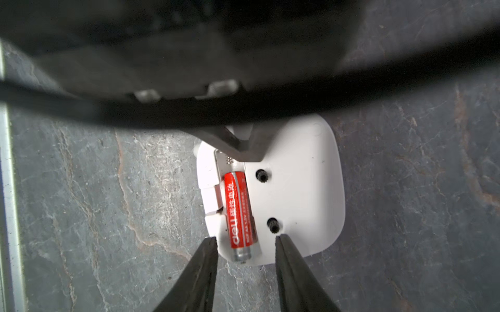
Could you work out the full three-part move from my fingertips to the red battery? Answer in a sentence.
Using the gripper's own axes, the move from the fingertips to the red battery is 0.5 cm to the left, 0.5 cm up and 1.7 cm forward.
